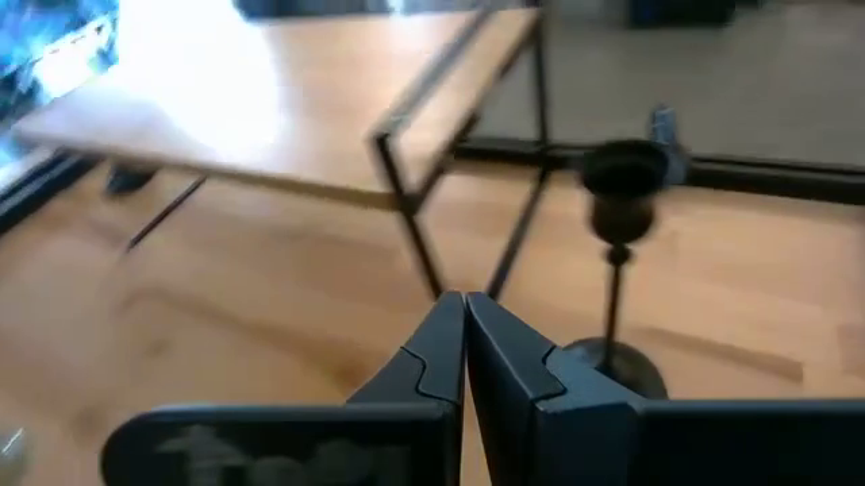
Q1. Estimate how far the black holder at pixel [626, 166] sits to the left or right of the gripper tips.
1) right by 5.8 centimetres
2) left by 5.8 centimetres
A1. 1)

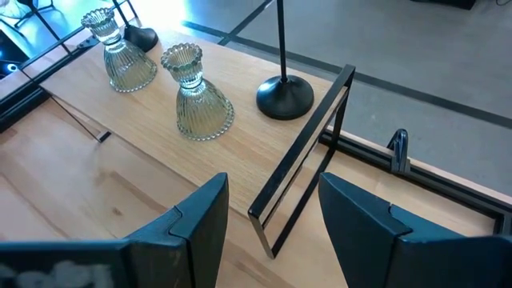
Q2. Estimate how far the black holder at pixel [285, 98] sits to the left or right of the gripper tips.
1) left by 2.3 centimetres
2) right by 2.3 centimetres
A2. 2)

